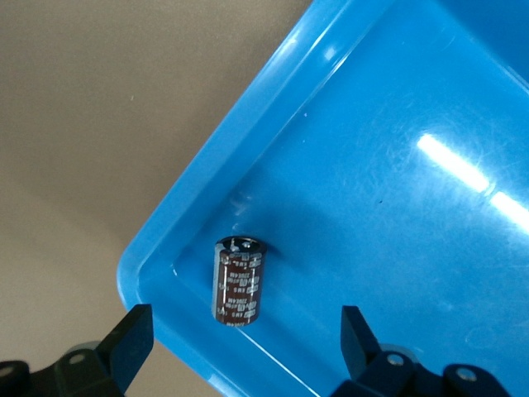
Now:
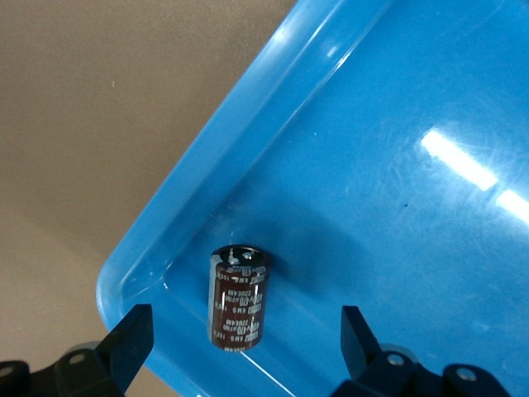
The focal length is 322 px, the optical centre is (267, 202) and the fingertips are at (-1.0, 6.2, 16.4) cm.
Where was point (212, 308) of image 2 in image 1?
[216, 288]
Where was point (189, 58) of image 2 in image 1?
[197, 77]
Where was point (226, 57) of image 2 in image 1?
[228, 76]
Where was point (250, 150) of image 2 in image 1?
[250, 153]
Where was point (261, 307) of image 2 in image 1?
[258, 287]
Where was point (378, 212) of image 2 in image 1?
[358, 207]
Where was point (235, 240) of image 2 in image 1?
[235, 232]
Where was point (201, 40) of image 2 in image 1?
[207, 62]
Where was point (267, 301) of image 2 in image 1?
[263, 282]
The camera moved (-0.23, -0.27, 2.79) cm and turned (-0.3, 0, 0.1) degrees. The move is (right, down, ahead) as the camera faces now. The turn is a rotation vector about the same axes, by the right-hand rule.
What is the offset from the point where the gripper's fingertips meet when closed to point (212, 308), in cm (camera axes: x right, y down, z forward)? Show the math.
Same point in image 1: (216, 288)
Lens distortion: small
With the camera's turn undone = (216, 288) rotated by (0.3, 0, -0.1) degrees = (216, 286)
Shift in y = 286 − 308 = -22 px
Pixels from centre = 286 − 202 = 84 px
Depth = (focal length × move down − pixels from centre × move ahead) ÷ shift = (322 × (-0.27) − 84 × 2.79) ÷ (-22) = (-86.94 − 234.36) ÷ (-22) = -321.3 ÷ (-22) = 14.6 cm
Right of the camera = (x − centre x) × depth ÷ focal length = (212 − 267) × 14.6 ÷ 322 = -2.5 cm
Down from the camera = (y − centre y) × depth ÷ focal length = (308 − 202) × 14.6 ÷ 322 = 4.8 cm
Offset = (right, down, depth) − fingertips = (-2.5, 4.8, 14.6) − (-1.0, 6.2, 16.4) = (-1.5, -1.4, -1.8) cm
Between the fingers? maybe
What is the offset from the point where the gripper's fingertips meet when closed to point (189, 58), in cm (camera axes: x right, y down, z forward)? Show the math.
Same point in image 1: (197, 77)
Lens distortion: small, but the shift is too small to rely on once the turn is undone
Depth by eye ≈ 15.5 cm
Right of the camera = (x − centre x) × depth ÷ focal length = (189 − 267) × 15.5 ÷ 322 = -3.8 cm
Down from the camera = (y − centre y) × depth ÷ focal length = (58 − 202) × 15.5 ÷ 322 = -6.9 cm
Offset = (right, down, depth) − fingertips = (-3.8, -6.9, 15.5) − (-1.0, 6.2, 16.4) = (-2.8, -13.1, -0.9) cm
Between the fingers? no
